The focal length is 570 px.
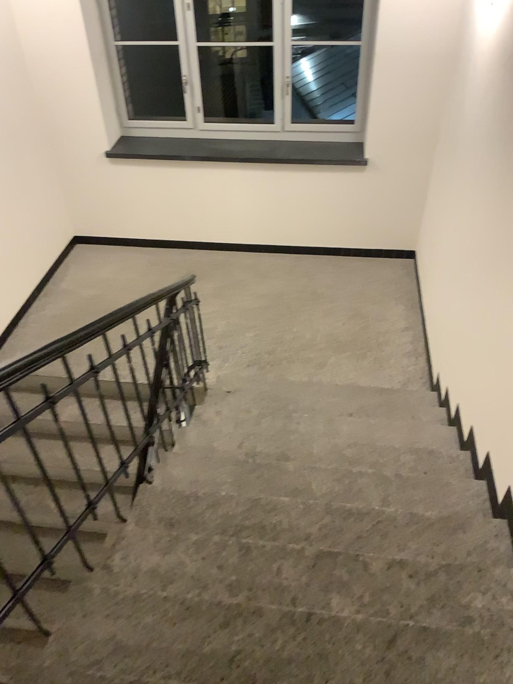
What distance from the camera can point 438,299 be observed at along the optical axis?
3.68m

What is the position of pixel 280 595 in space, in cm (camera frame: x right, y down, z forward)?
(8, 88, 191)

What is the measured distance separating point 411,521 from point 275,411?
1362mm

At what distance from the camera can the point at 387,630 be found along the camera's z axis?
174 cm

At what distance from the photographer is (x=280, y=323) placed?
4.84 metres

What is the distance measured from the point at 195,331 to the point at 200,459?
1.01 m

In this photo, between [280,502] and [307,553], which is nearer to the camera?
[307,553]

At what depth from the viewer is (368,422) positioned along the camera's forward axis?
343 centimetres

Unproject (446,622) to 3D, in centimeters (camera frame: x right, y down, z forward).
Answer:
(60, 91, 179)

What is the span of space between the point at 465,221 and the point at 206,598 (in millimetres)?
2603

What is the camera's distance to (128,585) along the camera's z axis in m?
1.90

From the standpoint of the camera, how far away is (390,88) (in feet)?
14.9

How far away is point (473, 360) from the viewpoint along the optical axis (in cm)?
313

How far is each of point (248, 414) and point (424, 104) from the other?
2.97m

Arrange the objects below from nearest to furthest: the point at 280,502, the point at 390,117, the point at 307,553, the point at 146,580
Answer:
the point at 146,580 → the point at 307,553 → the point at 280,502 → the point at 390,117

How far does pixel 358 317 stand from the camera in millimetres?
4867

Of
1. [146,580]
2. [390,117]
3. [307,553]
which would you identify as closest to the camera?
[146,580]

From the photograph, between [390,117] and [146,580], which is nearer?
[146,580]

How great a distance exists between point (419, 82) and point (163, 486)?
373 cm

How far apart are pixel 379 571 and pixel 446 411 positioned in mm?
1559

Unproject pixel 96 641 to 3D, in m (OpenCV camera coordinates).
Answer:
(-0.48, 0.93, 1.71)

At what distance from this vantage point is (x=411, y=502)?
2.48 metres

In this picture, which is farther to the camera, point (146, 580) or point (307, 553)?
point (307, 553)
